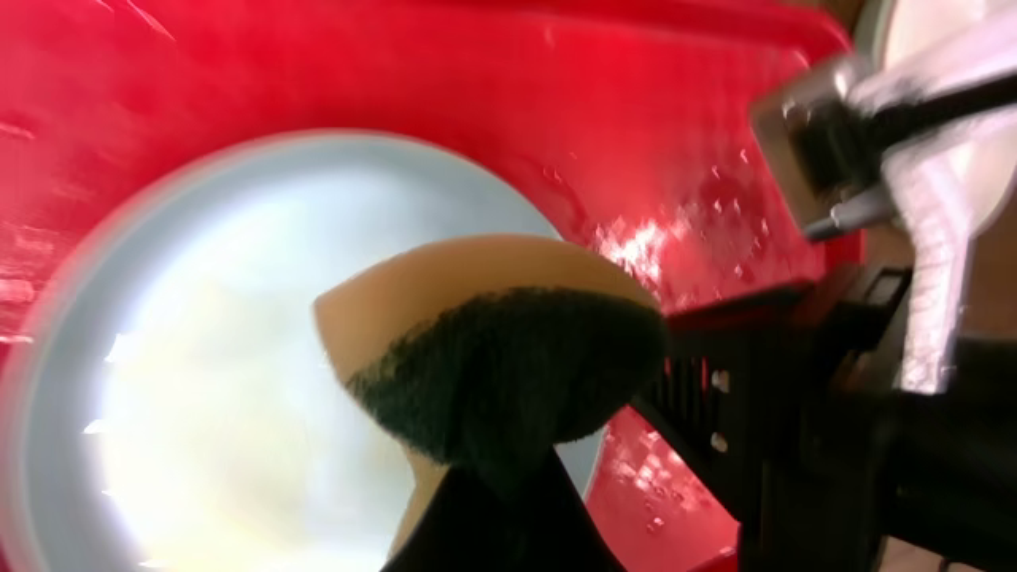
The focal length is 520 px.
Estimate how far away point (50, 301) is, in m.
0.142
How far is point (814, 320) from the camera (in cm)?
13.3
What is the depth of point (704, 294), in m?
0.252
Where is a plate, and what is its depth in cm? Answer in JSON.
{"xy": [208, 366], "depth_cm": 16.1}
